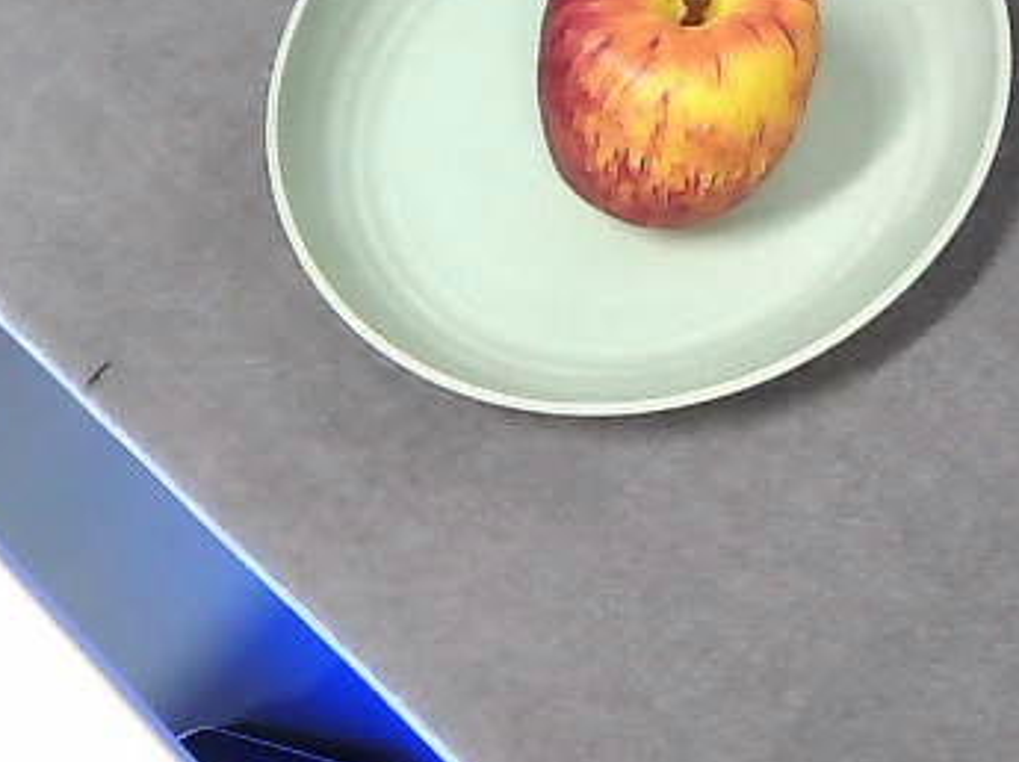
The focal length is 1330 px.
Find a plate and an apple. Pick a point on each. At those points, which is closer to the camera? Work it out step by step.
Plate: at (435, 225), depth ≈ 39.0 cm
Apple: at (677, 48), depth ≈ 31.1 cm
Depths: 31.1 < 39.0
Closer: apple
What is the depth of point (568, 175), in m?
0.356
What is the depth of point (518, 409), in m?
0.370
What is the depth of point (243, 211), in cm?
40.8
